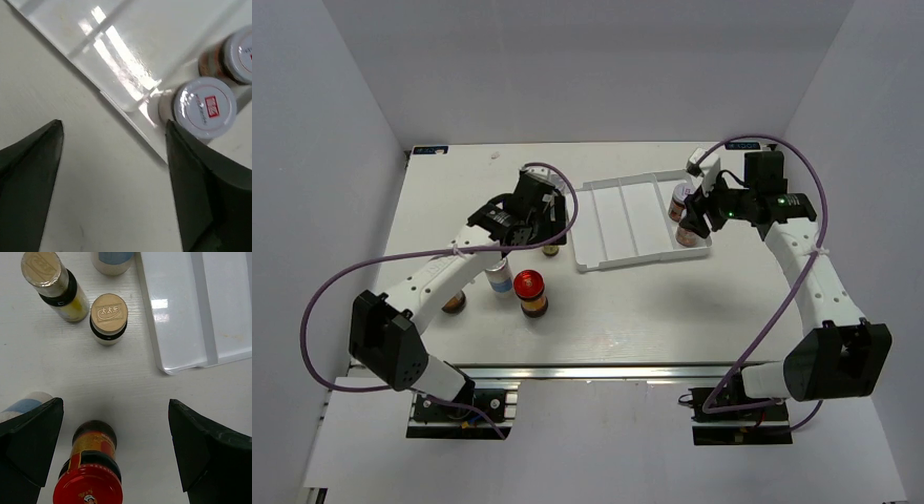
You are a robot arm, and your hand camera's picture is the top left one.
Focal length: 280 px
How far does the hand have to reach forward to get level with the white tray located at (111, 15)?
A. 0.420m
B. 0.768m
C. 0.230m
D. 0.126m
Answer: C
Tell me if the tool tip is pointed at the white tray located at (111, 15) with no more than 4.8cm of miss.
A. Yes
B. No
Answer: B
